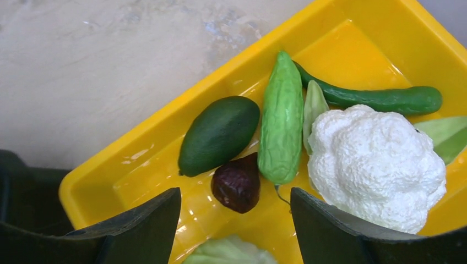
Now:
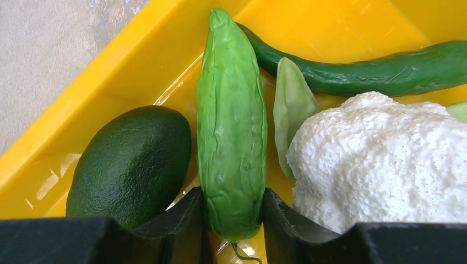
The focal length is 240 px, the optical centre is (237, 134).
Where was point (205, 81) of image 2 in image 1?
[273, 85]
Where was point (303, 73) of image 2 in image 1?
[325, 91]
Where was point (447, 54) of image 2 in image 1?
[417, 92]
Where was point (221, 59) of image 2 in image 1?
[281, 76]
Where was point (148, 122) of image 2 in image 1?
[241, 101]
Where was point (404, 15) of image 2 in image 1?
[397, 68]
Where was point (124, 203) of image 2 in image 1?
[221, 139]
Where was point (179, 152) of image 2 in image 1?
[252, 121]
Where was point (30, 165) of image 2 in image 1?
[179, 111]
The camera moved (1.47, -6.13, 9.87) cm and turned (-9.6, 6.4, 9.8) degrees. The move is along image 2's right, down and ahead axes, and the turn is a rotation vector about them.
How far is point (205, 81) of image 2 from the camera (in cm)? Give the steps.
Match in image 1: (273, 85)
Lens distortion: small
With the camera's turn undone = (273, 85) rotated by (9.6, -6.4, -9.8) degrees = (234, 39)
Parallax in y = 39 − 81 = -42 px
Pixels from centre = 39 − 134 = -95 px
Depth = (focal length × move down − pixels from centre × move ahead) / parallax = (240 × (-6.13) − (-95) × 9.87) / (-42) = (-1471.2 − (-937.65)) / (-42) = -533.55 / (-42) = 12.7 cm
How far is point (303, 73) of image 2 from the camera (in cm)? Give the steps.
Match in image 1: (325, 91)
Lens distortion: small
With the camera's turn undone = (325, 91) rotated by (9.6, -6.4, -9.8) degrees = (287, 37)
Parallax in y = 37 − 73 = -36 px
Pixels from centre = 37 − 134 = -97 px
Depth = (focal length × move down − pixels from centre × move ahead) / parallax = (240 × (-6.13) − (-97) × 9.87) / (-36) = (-1471.2 − (-957.39)) / (-36) = -513.81 / (-36) = 14.3 cm
